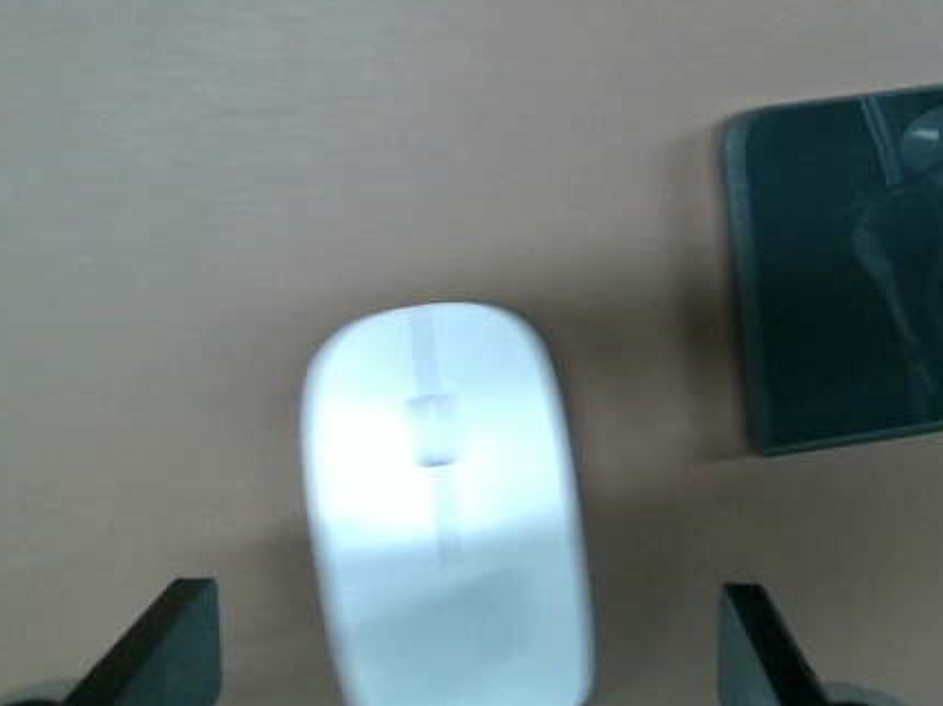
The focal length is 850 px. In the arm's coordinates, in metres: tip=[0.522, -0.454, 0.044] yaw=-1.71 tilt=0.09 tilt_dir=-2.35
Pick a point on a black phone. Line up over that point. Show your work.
Black phone: at (880, 205)
Going straight down, the gripper lands at: (469, 522)
Error right in the picture: about 0.104 m
Error up in the picture: about 0.071 m
Picture right, in the arm's axes = (cos(yaw), sin(yaw)) = (cos(-1.71), sin(-1.71)) = (-0.139, -0.990)
Picture up, in the arm's axes = (-sin(yaw), cos(yaw)) = (0.990, -0.139)
Move = error right * picture right + error up * picture up = 0.104 * (-0.139, -0.990) + 0.071 * (0.990, -0.139) = (0.056, -0.113) m
Target = tip + move = (0.522, -0.454) + (0.056, -0.113) = (0.578, -0.567) m
Distance to move = sqrt(0.056^2 + (-0.113)^2) = 0.126 m
Already lined up (within 0.02 m)? 0.126 >= 0.02, so no
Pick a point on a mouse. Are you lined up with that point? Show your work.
Mouse: at (437, 446)
Going straight down, the gripper lands at: (469, 522)
Error right in the picture: about -0.007 m
Error up in the picture: about 0.018 m
Picture right, in the arm's axes = (cos(yaw), sin(yaw)) = (cos(-1.71), sin(-1.71)) = (-0.139, -0.990)
Picture up, in the arm's axes = (-sin(yaw), cos(yaw)) = (0.990, -0.139)
Move = error right * picture right + error up * picture up = -0.007 * (-0.139, -0.990) + 0.018 * (0.990, -0.139) = (0.019, 0.004) m
Target = tip + move = (0.522, -0.454) + (0.019, 0.004) = (0.541, -0.450) m
Distance to move = sqrt(0.019^2 + 0.004^2) = 0.019 m
Lined up (within 0.02 m)? 0.019 < 0.02, so yes
